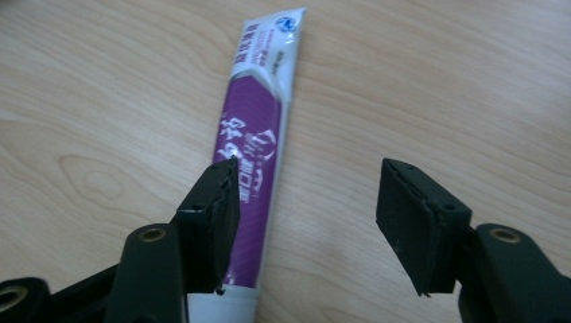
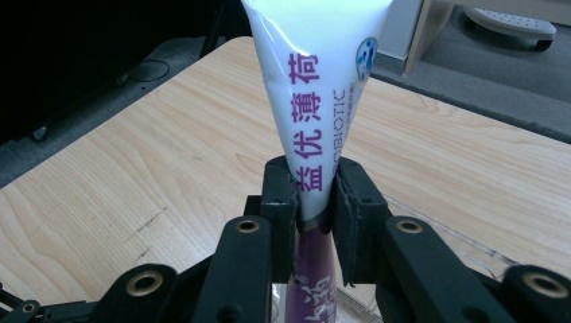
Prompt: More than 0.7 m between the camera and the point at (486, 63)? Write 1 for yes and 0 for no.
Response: 1

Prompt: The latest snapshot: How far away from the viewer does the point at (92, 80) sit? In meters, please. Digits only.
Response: 1.237

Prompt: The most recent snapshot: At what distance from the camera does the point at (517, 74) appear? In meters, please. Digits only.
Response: 1.256

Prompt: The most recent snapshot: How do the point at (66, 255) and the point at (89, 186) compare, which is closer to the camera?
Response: point at (66, 255)

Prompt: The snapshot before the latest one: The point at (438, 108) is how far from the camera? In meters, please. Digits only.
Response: 0.185

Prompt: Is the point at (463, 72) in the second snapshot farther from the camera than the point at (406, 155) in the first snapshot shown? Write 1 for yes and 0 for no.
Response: 1

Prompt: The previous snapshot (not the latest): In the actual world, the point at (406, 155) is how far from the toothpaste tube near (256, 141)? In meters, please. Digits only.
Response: 0.089

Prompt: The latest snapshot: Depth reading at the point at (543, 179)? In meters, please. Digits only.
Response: 0.246

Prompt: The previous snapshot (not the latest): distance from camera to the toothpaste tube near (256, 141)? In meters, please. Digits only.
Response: 0.151

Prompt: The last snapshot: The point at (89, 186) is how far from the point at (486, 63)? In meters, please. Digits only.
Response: 1.584

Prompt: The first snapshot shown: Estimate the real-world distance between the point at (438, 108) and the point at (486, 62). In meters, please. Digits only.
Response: 0.057

